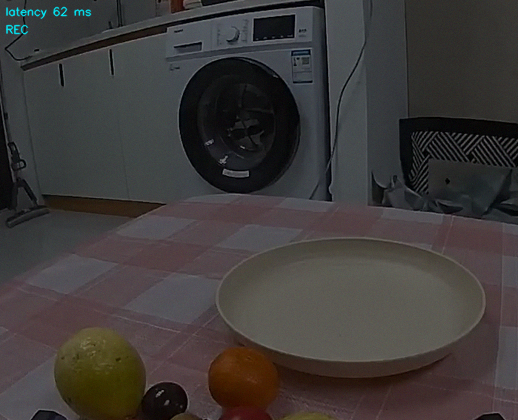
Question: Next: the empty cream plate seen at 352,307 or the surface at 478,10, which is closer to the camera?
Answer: the empty cream plate seen at 352,307

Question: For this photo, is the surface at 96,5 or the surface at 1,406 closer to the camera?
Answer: the surface at 1,406

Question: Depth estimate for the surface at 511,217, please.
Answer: 161.9 cm

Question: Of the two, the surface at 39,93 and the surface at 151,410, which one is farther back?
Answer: the surface at 39,93

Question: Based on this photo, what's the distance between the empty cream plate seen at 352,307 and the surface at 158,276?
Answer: 19.1 cm

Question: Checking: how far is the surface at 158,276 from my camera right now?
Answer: 44.3 cm

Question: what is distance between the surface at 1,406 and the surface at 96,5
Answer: 295.8 cm

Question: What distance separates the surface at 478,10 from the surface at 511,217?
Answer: 85.9 cm

